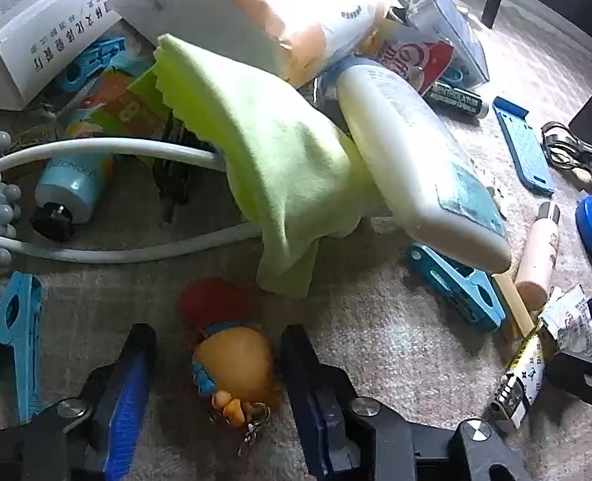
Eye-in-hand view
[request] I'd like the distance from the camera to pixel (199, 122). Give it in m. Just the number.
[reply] 0.079
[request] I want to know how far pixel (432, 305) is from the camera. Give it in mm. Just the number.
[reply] 156
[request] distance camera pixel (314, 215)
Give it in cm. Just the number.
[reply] 10.4
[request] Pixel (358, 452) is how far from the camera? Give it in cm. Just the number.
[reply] 7.4
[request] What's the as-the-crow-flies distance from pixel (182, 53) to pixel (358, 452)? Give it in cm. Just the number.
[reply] 9.3
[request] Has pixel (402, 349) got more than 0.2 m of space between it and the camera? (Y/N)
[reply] N.
